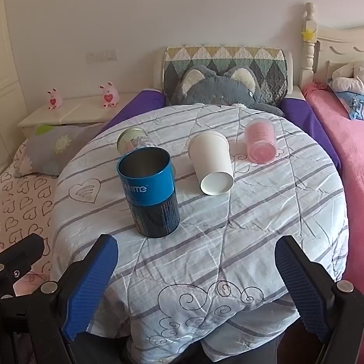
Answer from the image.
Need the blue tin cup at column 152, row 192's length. About 4.8 in, I think.
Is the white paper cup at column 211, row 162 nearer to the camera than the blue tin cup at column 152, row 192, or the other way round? The blue tin cup, I think.
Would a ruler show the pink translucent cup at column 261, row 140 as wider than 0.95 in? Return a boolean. True
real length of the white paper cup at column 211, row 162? It measures roughly 4.3 in.
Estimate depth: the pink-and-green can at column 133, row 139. Somewhere near 16.3 in.
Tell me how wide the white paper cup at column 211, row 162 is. It's about 2.4 in across.
